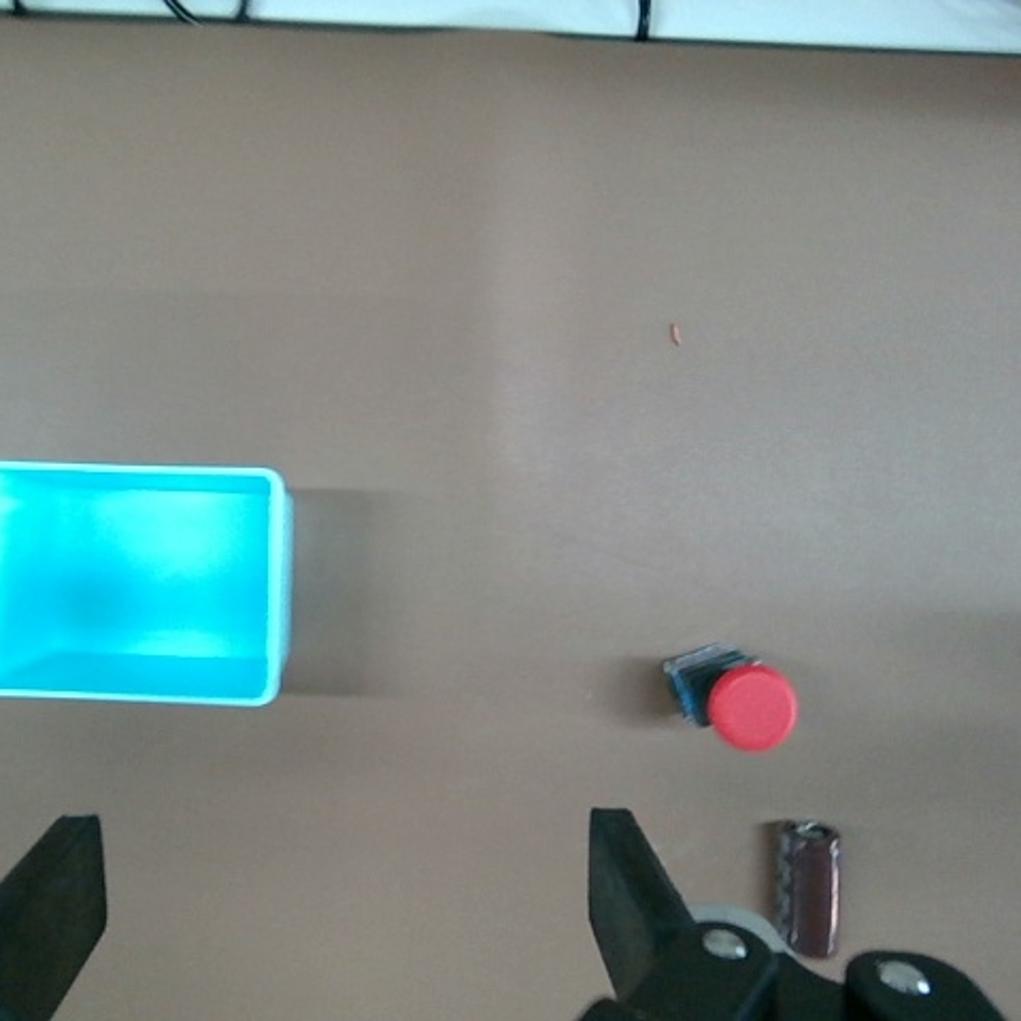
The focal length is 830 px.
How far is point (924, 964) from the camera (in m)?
0.10
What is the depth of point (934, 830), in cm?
43.4
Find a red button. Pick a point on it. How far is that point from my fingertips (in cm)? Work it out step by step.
Where the fingertips would meet: at (350, 831), depth: about 16.4 cm
Red button: at (751, 703), depth: about 36.3 cm
Forward = object depth - fingertip depth = 36.3 - 16.4 = 19.9 cm
Right of the fingertips: about 16.5 cm
Down from the fingertips: about 1.9 cm
Total distance = sqrt(forward^2 + right^2 + down^2) = sqrt(19.9^2 + 16.5^2 + 1.9^2) = 25.9 cm
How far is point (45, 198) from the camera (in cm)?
44.6
